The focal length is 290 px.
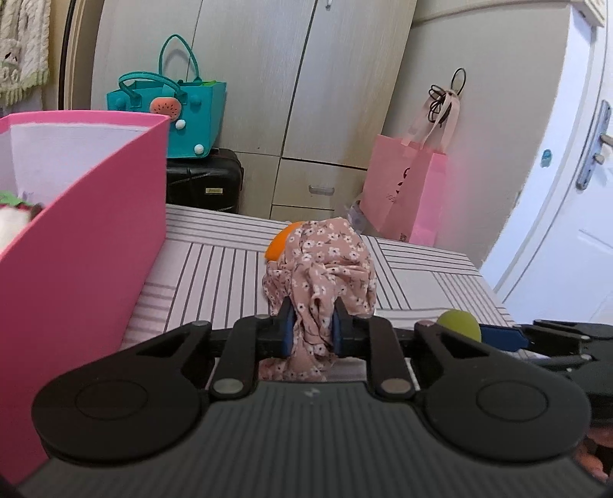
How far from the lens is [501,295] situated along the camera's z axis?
0.558 m

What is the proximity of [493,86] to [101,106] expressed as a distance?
113.1 centimetres

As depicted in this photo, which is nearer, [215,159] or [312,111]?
[215,159]

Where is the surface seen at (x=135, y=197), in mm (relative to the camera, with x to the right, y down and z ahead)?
(-106, -24, 148)

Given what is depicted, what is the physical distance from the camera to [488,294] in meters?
0.293

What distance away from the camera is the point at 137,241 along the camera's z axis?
0.165 m

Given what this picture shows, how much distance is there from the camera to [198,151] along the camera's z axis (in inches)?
27.42

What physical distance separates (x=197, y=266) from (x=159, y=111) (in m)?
0.560

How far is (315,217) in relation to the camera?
114.3 cm

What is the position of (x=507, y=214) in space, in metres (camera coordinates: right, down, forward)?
(0.379, -0.043, 0.455)

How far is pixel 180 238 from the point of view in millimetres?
245

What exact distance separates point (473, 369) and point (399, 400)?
23 millimetres

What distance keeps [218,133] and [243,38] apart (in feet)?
1.038

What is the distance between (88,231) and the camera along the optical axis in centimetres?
9.6

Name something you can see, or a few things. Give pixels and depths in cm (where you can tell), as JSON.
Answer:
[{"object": "striped table", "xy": [215, 276], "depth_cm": 21.9}, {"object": "pink box", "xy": [77, 230], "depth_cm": 8.7}, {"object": "sponge", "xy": [460, 325]}, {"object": "pink floral cloth", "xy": [326, 264]}]

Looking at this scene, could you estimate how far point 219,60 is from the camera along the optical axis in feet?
2.398

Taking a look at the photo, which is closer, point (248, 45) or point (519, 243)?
point (519, 243)
